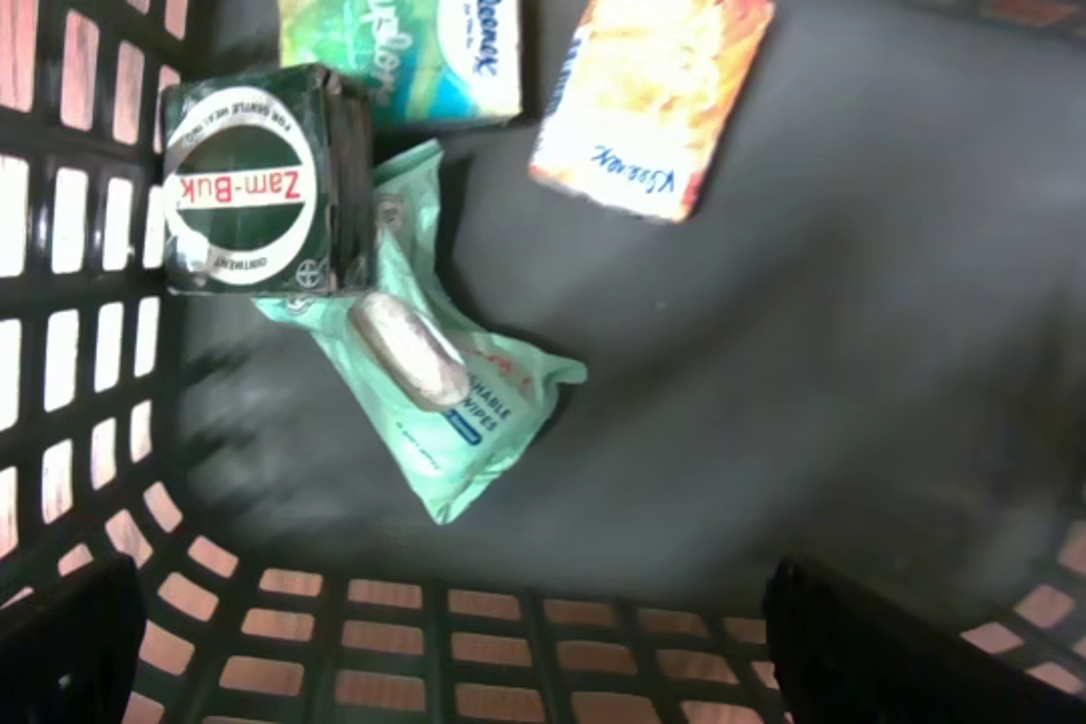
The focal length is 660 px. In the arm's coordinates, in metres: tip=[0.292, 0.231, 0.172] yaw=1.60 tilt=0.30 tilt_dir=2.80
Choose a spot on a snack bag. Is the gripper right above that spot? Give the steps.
Snack bag: at (660, 53)
Spot straight below the gripper: (406, 404)
Offset right in the picture ≈ 0.079 m
Offset up in the picture ≈ 0.111 m
Picture right, in the arm's axes = (cos(yaw), sin(yaw)) = (cos(1.60), sin(1.60)) = (-0.029, 1.000)
Picture up, in the arm's axes = (-sin(yaw), cos(yaw)) = (-1.000, -0.029)
Move = offset right × picture right + offset up × picture up = 0.079 × (-0.029, 1.000) + 0.111 × (-1.000, -0.029) = (-0.113, 0.076) m
Target = tip + move = (0.292, 0.231) + (-0.113, 0.076) = (0.179, 0.307) m
Distance to move = √((-0.113)² + 0.076²) = 0.136 m
Lined up (within 0.02 m)? 0.136 ≥ 0.02, so no
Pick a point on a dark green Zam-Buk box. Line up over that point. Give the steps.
Dark green Zam-Buk box: at (268, 131)
Spot straight below the gripper: (406, 404)
Offset right in the picture ≈ -0.039 m
Offset up in the picture ≈ 0.081 m
Picture right, in the arm's axes = (cos(yaw), sin(yaw)) = (cos(1.60), sin(1.60)) = (-0.029, 1.000)
Picture up, in the arm's axes = (-sin(yaw), cos(yaw)) = (-1.000, -0.029)
Move = offset right × picture right + offset up × picture up = -0.039 × (-0.029, 1.000) + 0.081 × (-1.000, -0.029) = (-0.080, -0.041) m
Target = tip + move = (0.292, 0.231) + (-0.080, -0.041) = (0.212, 0.190) m
Distance to move = √((-0.080)² + (-0.041)²) = 0.090 m
Already lined up (within 0.02 m)? 0.090 ≥ 0.02, so no
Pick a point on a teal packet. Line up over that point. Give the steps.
Teal packet: at (429, 51)
Spot straight below the gripper: (406, 404)
Offset right in the picture ≈ 0.007 m
Offset up in the picture ≈ 0.109 m
Picture right, in the arm's axes = (cos(yaw), sin(yaw)) = (cos(1.60), sin(1.60)) = (-0.029, 1.000)
Picture up, in the arm's axes = (-sin(yaw), cos(yaw)) = (-1.000, -0.029)
Move = offset right × picture right + offset up × picture up = 0.007 × (-0.029, 1.000) + 0.109 × (-1.000, -0.029) = (-0.109, 0.004) m
Target = tip + move = (0.292, 0.231) + (-0.109, 0.004) = (0.183, 0.235) m
Distance to move = √((-0.109)² + 0.004²) = 0.109 m
Already lined up (within 0.02 m)? 0.109 ≥ 0.02, so no
